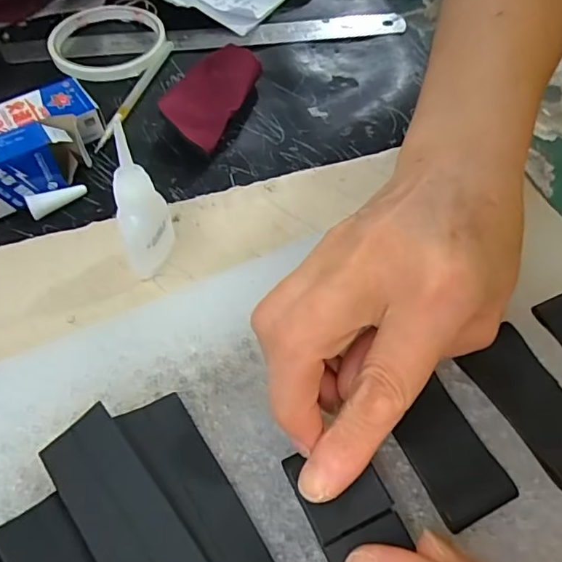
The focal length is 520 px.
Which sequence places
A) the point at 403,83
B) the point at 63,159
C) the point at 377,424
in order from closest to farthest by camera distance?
the point at 377,424 → the point at 63,159 → the point at 403,83

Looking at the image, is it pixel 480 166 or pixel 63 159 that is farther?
pixel 63 159

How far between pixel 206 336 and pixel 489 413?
11.3 centimetres

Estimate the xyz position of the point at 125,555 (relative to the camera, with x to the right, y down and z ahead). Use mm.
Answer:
(-48, 85, 163)

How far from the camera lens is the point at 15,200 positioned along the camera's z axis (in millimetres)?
304

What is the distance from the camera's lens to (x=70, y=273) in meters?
0.257

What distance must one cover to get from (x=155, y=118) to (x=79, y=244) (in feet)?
0.427

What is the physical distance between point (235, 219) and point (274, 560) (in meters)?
0.163

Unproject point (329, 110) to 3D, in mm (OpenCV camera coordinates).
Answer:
(34, -118, 360)

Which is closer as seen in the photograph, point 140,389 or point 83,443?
point 83,443

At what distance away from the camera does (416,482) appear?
0.604 ft

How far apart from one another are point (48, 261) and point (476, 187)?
202mm

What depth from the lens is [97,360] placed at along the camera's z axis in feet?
0.686

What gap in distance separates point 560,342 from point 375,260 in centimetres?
10.0

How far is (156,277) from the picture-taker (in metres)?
0.255

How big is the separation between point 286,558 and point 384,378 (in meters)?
0.067

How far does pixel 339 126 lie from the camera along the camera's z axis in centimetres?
35.0

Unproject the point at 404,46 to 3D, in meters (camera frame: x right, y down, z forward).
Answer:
(0.097, -0.184, 0.408)

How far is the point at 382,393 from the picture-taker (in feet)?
0.541

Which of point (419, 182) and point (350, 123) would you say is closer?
point (419, 182)

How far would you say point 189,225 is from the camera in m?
0.273

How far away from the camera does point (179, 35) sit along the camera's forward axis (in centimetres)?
41.4

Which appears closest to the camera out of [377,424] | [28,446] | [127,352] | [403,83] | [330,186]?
[377,424]
